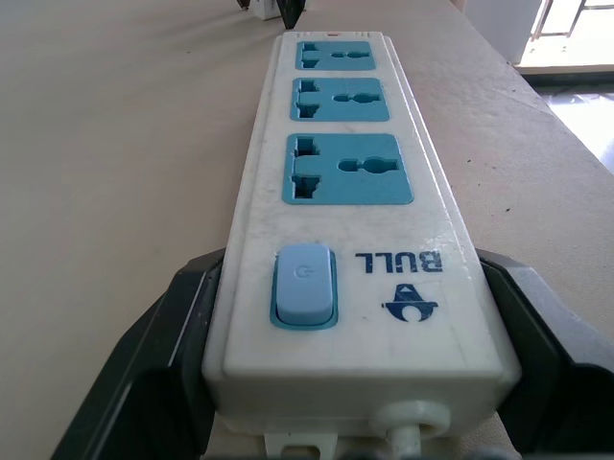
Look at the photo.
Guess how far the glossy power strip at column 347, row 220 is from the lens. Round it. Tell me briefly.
Close to 9 centimetres.
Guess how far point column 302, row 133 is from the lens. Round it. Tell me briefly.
Close to 12 centimetres.
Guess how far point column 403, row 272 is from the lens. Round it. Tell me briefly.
Close to 8 centimetres.
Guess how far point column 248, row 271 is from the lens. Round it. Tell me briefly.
Close to 8 centimetres.
